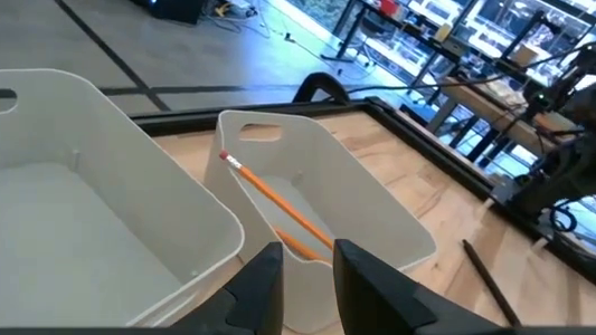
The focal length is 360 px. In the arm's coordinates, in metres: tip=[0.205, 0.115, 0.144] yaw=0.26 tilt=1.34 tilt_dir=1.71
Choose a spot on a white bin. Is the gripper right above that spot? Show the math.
White bin: pixel (303, 162)
Where the gripper would land: below the image
Offset right in the image: about 0.078 m
Offset up in the image: about 0.283 m
Image right, in the arm's axes = (cos(yaw), sin(yaw)) = (cos(0.26), sin(0.26)) = (0.966, 0.257)
Image up, in the arm's axes = (-sin(yaw), cos(yaw)) = (-0.257, 0.966)
Move = offset right * image right + offset up * image up = 0.078 * (0.966, 0.257) + 0.283 * (-0.257, 0.966) = (0.003, 0.293) m
Goal = tip + move = (0.205, 0.115) + (0.003, 0.293) = (0.208, 0.408) m
Distance to move = sqrt(0.003^2 + 0.293^2) = 0.293 m
Lined up (within 0.02 m)? 0.293 >= 0.02, so no
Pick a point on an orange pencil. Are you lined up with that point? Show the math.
Orange pencil: pixel (226, 156)
Where the gripper would land: below the image
Offset right in the image: about -0.014 m
Offset up in the image: about 0.189 m
Image right, in the arm's axes = (cos(yaw), sin(yaw)) = (cos(0.26), sin(0.26)) = (0.966, 0.257)
Image up, in the arm's axes = (-sin(yaw), cos(yaw)) = (-0.257, 0.966)
Move = offset right * image right + offset up * image up = -0.014 * (0.966, 0.257) + 0.189 * (-0.257, 0.966) = (-0.062, 0.179) m
Goal = tip + move = (0.205, 0.115) + (-0.062, 0.179) = (0.143, 0.294) m
Distance to move = sqrt((-0.062)^2 + 0.179^2) = 0.189 m
Lined up (within 0.02 m)? 0.189 >= 0.02, so no
